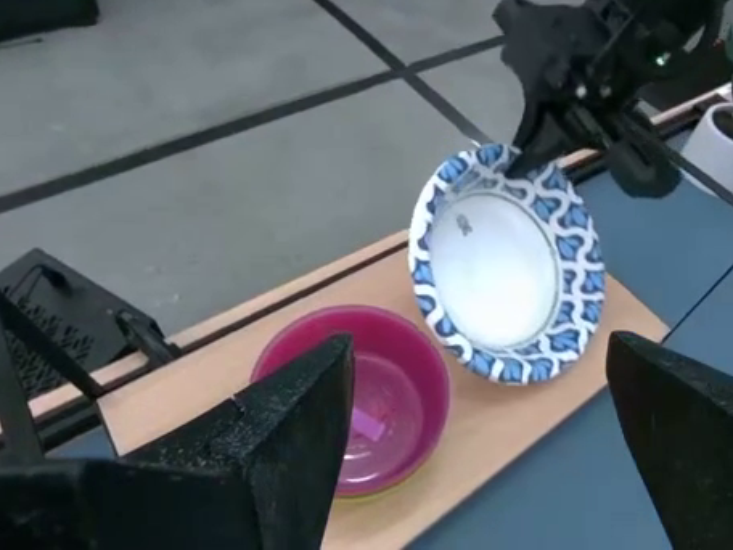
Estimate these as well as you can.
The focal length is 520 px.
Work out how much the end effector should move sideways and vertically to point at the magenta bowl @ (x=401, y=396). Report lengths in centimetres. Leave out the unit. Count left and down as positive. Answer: [3.4, 14.5]
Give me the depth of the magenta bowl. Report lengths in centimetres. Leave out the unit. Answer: 34.7
